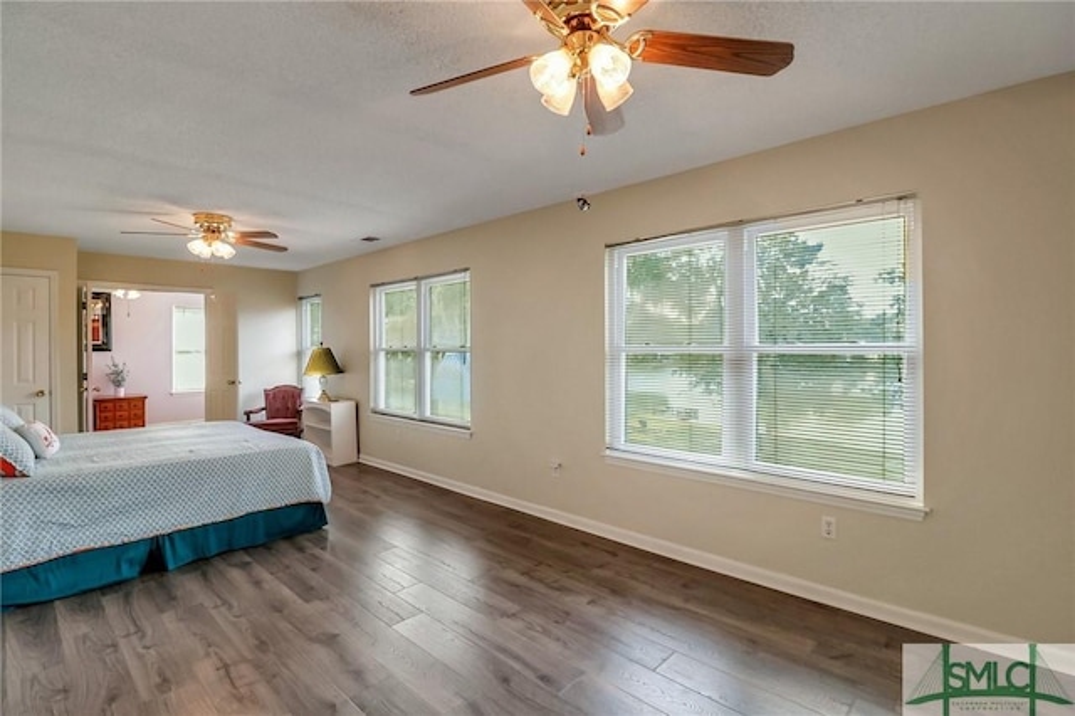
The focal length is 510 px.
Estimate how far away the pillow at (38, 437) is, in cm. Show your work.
Edges: (25, 423), (51, 457)
True size ≈ 27.5 cm
Apparent size = √((51 − 25)² + (457 − 423)²) = 43 px
Distance from the camera = focal length × true size ÷ apparent size = 510 × 27.5 ÷ 43 = 326.2 cm
